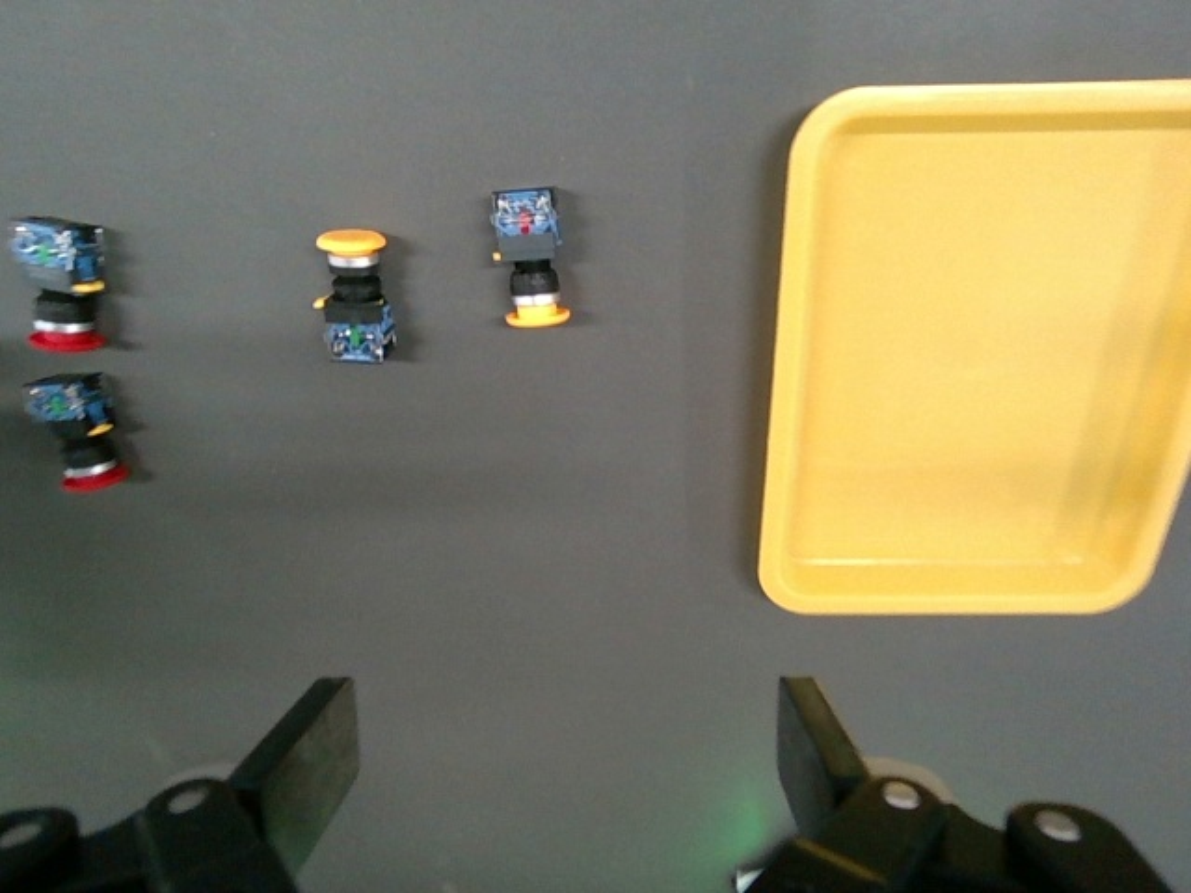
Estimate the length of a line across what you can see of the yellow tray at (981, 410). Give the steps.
Actual span ≈ 33.7 cm
Edges: (975, 86), (975, 613)
Apparent span = 613 - 86 = 527 px
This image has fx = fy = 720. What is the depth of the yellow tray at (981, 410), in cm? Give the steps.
Distance from the camera = focal length · actual span / apparent span = 720 · 33.7 / 527 = 46.0 cm
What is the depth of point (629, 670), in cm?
56.7
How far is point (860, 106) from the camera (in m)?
0.37
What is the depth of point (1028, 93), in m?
0.37
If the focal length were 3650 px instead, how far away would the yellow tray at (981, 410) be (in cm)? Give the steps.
Distance from the camera = focal length · actual span / apparent span = 3650 · 33.7 / 527 = 233.4 cm
